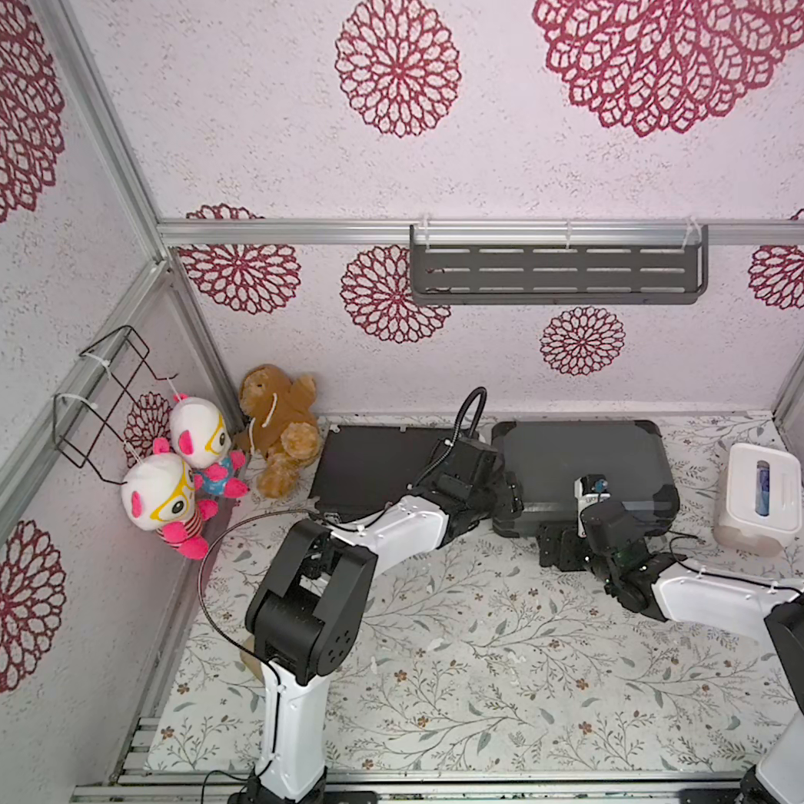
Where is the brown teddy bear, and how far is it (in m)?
(279, 425), 1.120 m
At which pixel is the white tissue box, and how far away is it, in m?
(762, 508), 1.010 m
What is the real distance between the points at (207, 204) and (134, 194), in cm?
10.2
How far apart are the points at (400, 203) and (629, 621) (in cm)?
77.8
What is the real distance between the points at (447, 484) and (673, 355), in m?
0.634
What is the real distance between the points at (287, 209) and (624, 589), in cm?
78.8
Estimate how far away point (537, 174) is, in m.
0.893
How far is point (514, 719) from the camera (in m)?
0.842
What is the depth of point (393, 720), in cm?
84.2
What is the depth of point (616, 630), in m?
0.931
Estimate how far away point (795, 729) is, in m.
0.569
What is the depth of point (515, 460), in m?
1.051
